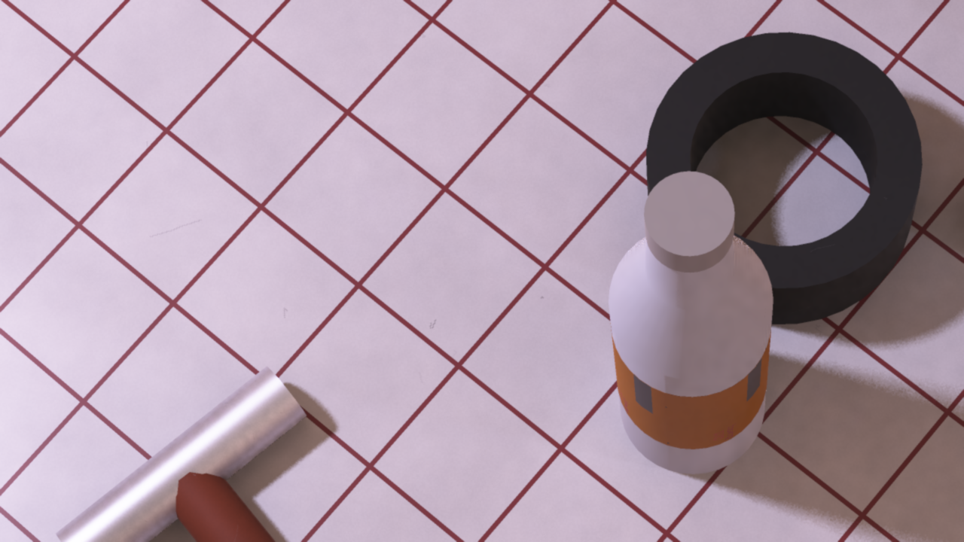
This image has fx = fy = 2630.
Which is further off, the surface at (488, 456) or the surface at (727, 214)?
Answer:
surface at (488, 456)
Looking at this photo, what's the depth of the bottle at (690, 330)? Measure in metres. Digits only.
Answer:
0.927
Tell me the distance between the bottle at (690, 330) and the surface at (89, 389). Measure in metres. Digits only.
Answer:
0.305
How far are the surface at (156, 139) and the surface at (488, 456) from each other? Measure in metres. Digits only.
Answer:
0.206
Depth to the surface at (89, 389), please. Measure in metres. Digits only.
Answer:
1.113
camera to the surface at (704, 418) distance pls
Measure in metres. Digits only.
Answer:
1.000
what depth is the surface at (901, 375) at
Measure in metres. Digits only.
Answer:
1.087
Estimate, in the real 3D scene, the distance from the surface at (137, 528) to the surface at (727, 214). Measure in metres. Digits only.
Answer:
0.321
